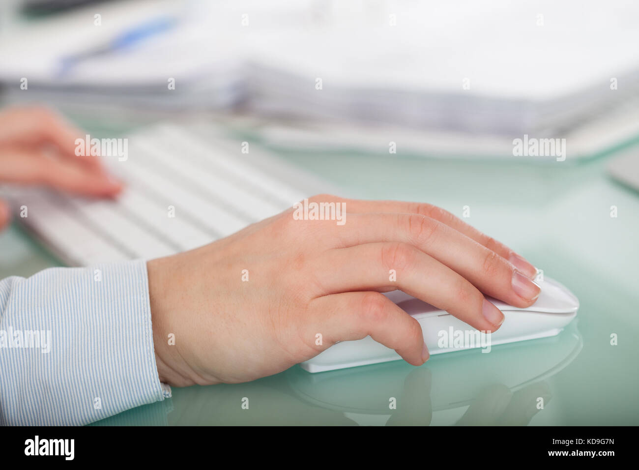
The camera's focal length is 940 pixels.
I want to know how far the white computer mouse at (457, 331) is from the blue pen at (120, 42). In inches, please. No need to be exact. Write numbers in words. Seventeen inches
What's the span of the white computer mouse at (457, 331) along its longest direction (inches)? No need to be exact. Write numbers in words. Four inches
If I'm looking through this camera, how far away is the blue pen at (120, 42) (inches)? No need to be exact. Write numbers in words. Twenty-seven inches
